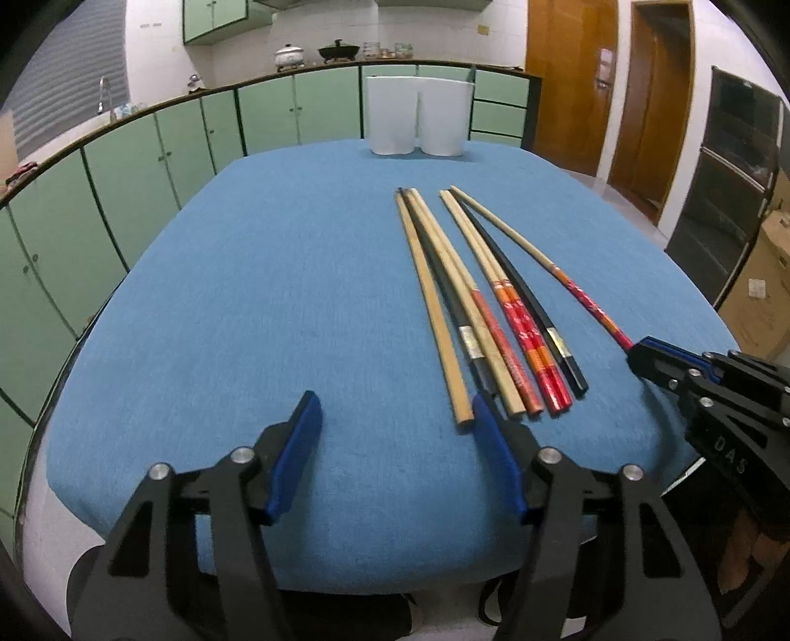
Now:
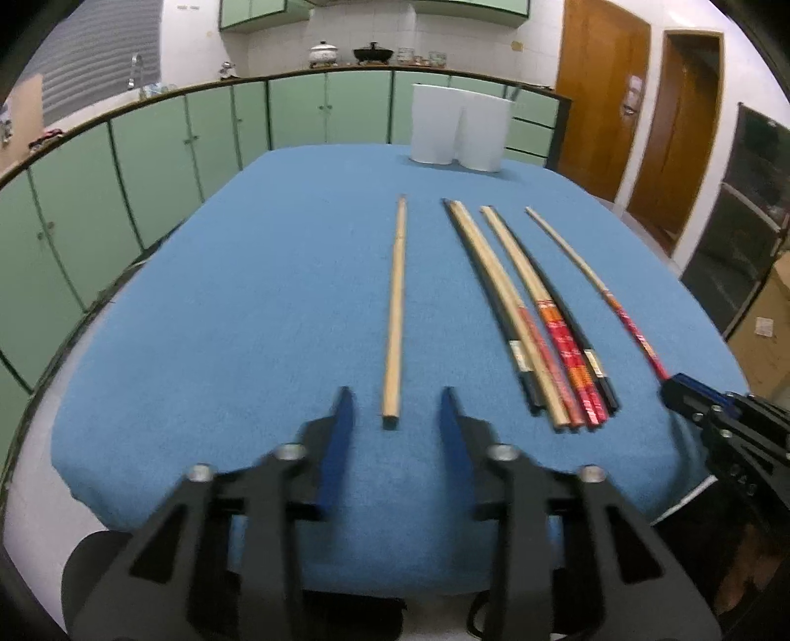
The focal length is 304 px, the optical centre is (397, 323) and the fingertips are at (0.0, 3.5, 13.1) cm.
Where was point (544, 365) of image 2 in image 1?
[498, 349]
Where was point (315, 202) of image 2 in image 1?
[273, 207]
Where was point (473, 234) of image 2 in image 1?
[427, 220]
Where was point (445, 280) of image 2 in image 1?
[403, 270]
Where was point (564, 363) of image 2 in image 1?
[522, 345]
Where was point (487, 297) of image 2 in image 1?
[437, 283]
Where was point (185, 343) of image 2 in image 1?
[155, 356]
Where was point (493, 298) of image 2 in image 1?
[443, 283]
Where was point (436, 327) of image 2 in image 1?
[396, 320]
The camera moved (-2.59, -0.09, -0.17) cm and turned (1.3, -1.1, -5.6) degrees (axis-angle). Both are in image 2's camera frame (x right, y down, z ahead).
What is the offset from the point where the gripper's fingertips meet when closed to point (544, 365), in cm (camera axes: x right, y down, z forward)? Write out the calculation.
In image 1: (498, 349)
Lens distortion: too large to triangulate
Depth ≈ 14.7 cm
Right of the camera ≈ 7.8 cm
Down from the camera ≈ 2.2 cm
Offset = (right, down, depth) − fingertips = (7.8, 2.2, 14.7) − (0.0, 3.5, 13.1) = (7.8, -1.3, 1.6) cm
If I closed now, would that point be between the fingertips? no
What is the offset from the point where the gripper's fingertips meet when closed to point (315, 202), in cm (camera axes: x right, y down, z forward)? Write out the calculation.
In image 1: (273, 207)
Lens distortion: too large to triangulate
Depth ≈ 28.3 cm
Right of the camera ≈ -8.3 cm
Down from the camera ≈ -12.2 cm
Offset = (right, down, depth) − fingertips = (-8.3, -12.2, 28.3) − (0.0, 3.5, 13.1) = (-8.3, -15.7, 15.2) cm
If I closed now, would that point be between the fingertips? no
